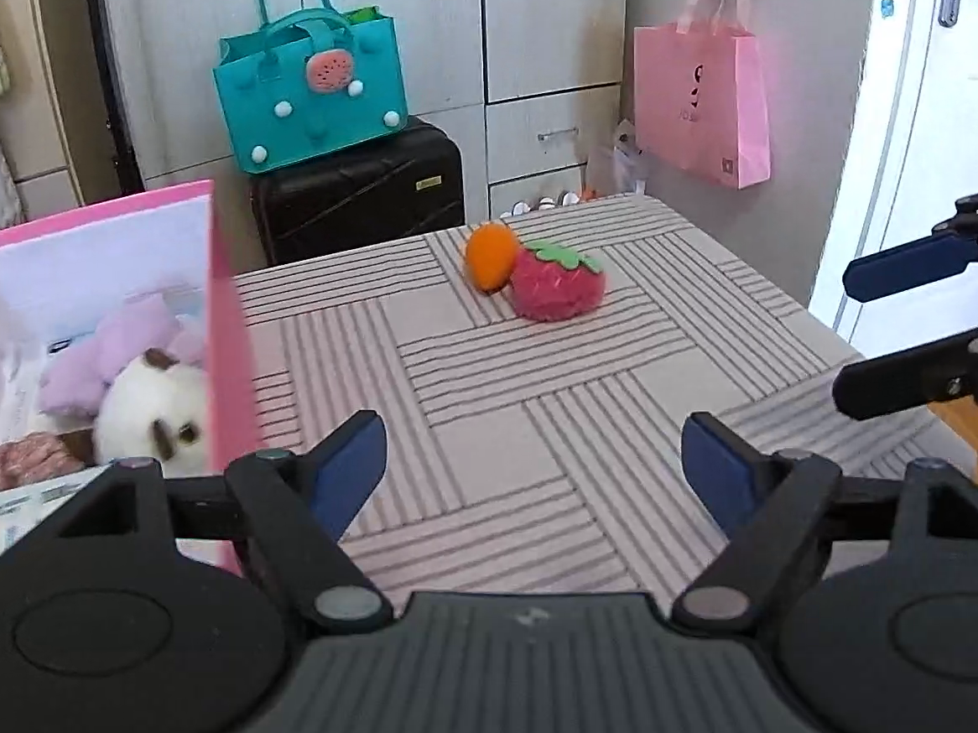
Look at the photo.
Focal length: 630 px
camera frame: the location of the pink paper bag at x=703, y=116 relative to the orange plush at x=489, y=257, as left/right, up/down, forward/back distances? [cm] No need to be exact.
right 33 centimetres / up 27 centimetres / forward 61 centimetres

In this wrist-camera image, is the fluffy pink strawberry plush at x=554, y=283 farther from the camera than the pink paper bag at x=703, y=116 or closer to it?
closer

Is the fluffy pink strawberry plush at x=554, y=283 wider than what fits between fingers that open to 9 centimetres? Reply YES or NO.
NO

